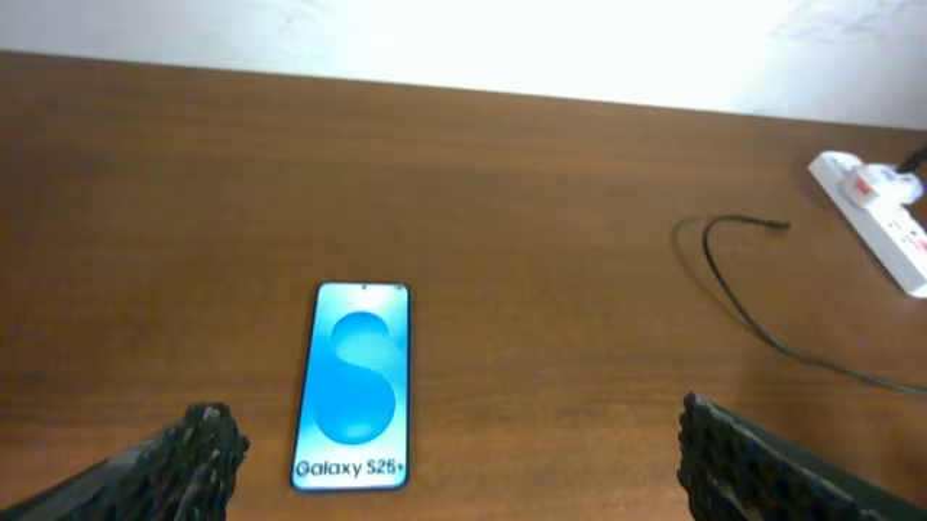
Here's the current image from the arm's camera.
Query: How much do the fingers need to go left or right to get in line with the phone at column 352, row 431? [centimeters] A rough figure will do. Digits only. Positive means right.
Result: -8
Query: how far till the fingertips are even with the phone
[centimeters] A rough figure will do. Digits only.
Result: 16
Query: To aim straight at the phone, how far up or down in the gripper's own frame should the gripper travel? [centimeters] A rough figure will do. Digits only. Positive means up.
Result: -17
